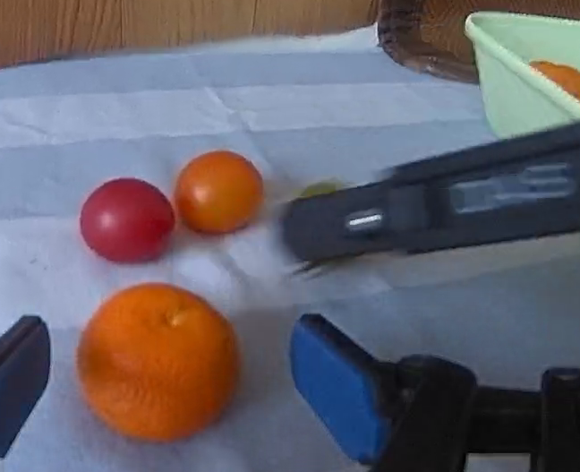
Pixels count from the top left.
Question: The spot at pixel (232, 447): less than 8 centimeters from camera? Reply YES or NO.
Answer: NO

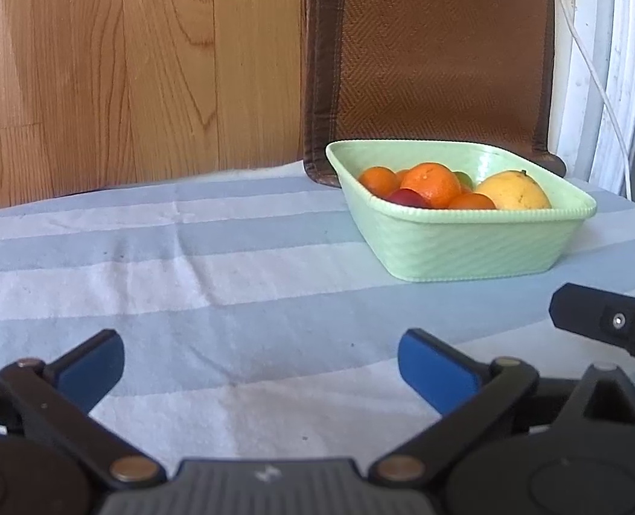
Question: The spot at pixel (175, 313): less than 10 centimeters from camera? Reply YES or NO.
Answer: NO

